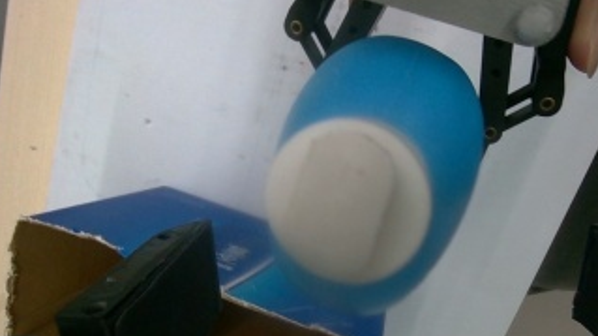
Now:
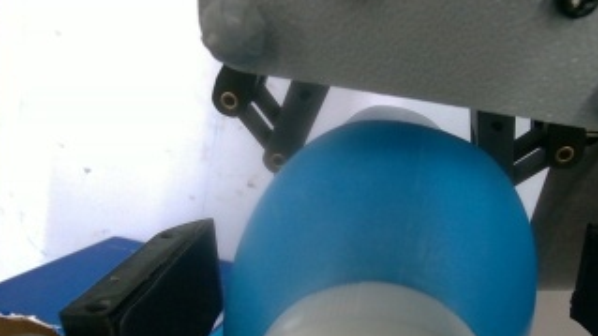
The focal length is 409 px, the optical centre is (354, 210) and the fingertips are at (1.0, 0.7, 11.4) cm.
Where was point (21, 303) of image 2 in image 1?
[88, 224]
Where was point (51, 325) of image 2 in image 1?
[115, 246]
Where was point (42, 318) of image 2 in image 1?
[107, 238]
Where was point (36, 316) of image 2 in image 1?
[102, 236]
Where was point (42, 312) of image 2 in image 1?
[107, 233]
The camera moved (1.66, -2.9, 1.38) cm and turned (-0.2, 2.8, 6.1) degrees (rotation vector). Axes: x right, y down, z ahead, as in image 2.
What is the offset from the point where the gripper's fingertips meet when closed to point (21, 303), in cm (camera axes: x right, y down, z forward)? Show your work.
In image 1: (88, 224)
Lens distortion: small
With the camera's turn undone = (88, 224) rotated by (0.2, -2.8, -6.1) degrees = (62, 253)
Disparity in y = 253 - 303 = -50 px
Pixels from centre = 253 - 210 = 43 px
Depth = (focal length · move down - pixels from centre · move ahead) / disparity = (409 · (-2.9) - 43 · 1.38) / (-50) = (-1186.1 - 59.34) / (-50) = -1245.44 / (-50) = 24.9 cm
Right of the camera ≈ -20.6 cm
Down from the camera ≈ 5.7 cm
From the fingertips = (right, down, depth) - fingertips = (-20.6, 5.7, 24.9) - (1.0, 0.7, 11.4) = (-21.6, 5.0, 13.5) cm
Between the fingers? no
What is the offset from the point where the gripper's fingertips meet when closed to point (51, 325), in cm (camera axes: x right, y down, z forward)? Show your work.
In image 1: (115, 246)
Lens distortion: small
With the camera's turn undone = (115, 246) rotated by (0.2, -2.8, -6.1) degrees = (93, 273)
Disparity in y = 273 - 325 = -52 px
Pixels from centre = 273 - 210 = 63 px
Depth = (focal length · move down - pixels from centre · move ahead) / disparity = (409 · (-2.9) - 63 · 1.38) / (-52) = (-1186.1 - 86.94) / (-52) = -1273.04 / (-52) = 24.5 cm
Right of the camera ≈ -18.4 cm
Down from the camera ≈ 7.0 cm
From the fingertips = (right, down, depth) - fingertips = (-18.4, 7.0, 24.5) - (1.0, 0.7, 11.4) = (-19.4, 6.3, 13.1) cm
Between the fingers? no
